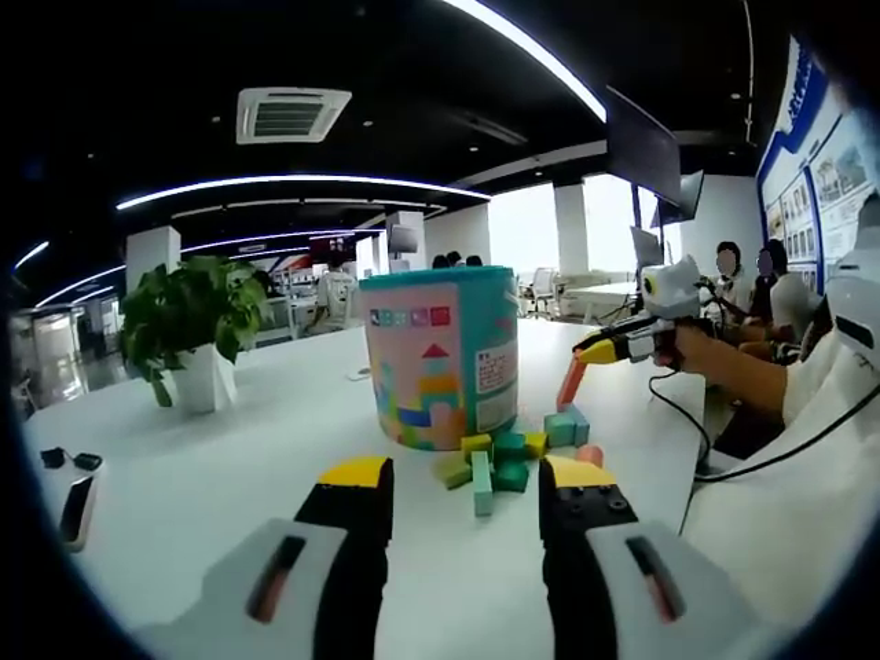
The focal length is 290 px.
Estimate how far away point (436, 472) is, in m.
0.282
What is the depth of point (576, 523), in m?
0.065
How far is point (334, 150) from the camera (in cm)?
312.2
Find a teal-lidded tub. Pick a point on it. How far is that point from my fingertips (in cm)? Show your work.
Where the fingertips would meet: at (452, 446), depth ≈ 12.4 cm
Teal-lidded tub: at (442, 326), depth ≈ 28.7 cm
Forward = object depth − fingertip depth = 28.7 − 12.4 = 16.3 cm
Right of the fingertips ≈ -1.4 cm
Down from the fingertips ≈ -5.9 cm
Total distance = √(forward² + right² + down²) = √(16.3² + (-1.4)² + (-5.9)²) = 17.4 cm
